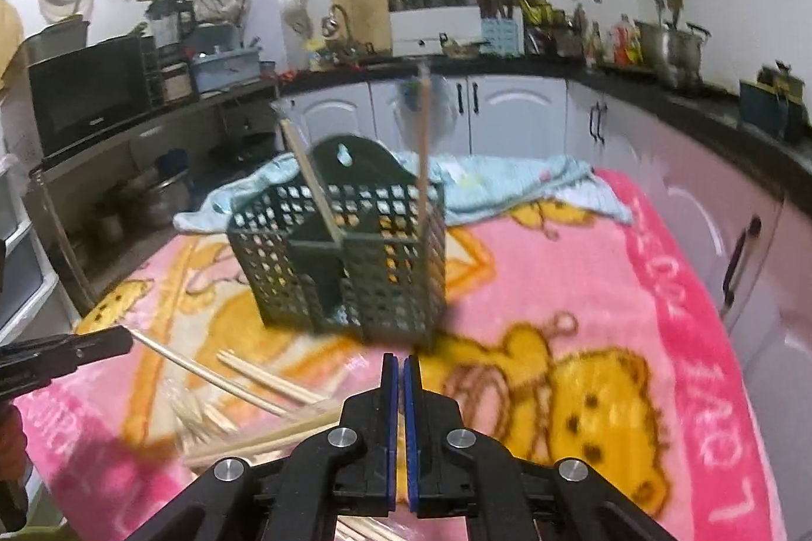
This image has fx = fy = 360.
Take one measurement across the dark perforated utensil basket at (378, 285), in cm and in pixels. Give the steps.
Actual span ≈ 17.2 cm
Edge pixels: (330, 331), (349, 135)
Span in the image = √((349 - 330)² + (331 - 135)²) = 197 px
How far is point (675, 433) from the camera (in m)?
0.19
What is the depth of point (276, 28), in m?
1.48
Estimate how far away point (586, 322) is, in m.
0.29
